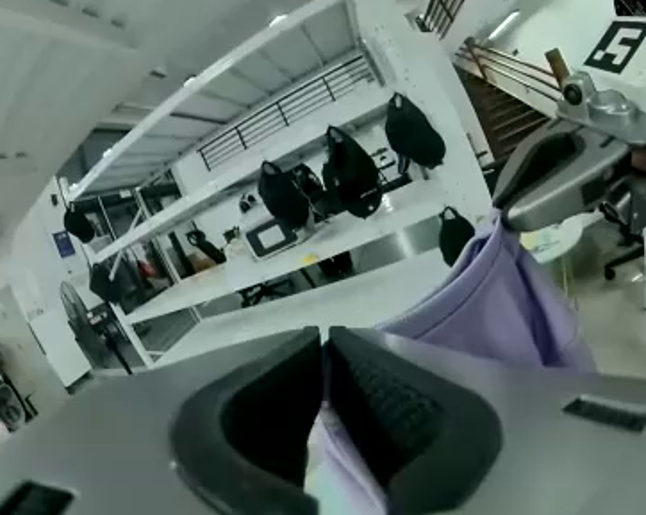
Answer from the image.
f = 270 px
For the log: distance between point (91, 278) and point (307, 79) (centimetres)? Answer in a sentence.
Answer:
The vector from point (91, 278) to point (307, 79) has a length of 173 centimetres.
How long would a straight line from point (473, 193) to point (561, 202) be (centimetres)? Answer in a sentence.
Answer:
Measured point to point, point (473, 193) and point (561, 202) are 80 centimetres apart.
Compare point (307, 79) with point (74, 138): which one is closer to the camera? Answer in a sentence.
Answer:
Of point (307, 79) and point (74, 138), nearest the camera position is point (307, 79).
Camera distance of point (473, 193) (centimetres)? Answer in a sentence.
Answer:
The estimated depth of point (473, 193) from the camera is 84 centimetres.
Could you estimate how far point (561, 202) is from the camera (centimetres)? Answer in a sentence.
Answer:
Point (561, 202) sits 15 centimetres from the camera.
